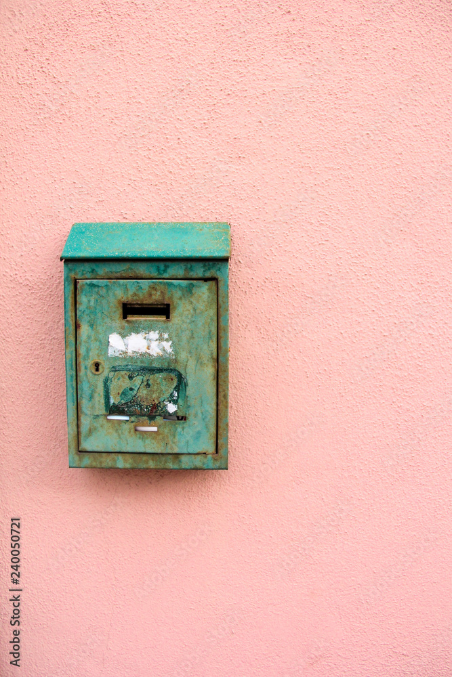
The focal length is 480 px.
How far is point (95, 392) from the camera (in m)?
0.58
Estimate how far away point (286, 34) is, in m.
0.64
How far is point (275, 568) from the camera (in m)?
0.68
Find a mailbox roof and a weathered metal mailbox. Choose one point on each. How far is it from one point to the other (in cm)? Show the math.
Mailbox roof: at (148, 242), depth ≈ 59.2 cm
Weathered metal mailbox: at (146, 345), depth ≈ 57.6 cm
Gap across the image ≈ 12.9 cm
Depth gap = 59.2 - 57.6 = 1.6 cm
Total distance = √(gap across the image² + depth gap²) = √(12.9² + 1.6²) = 13.0 cm
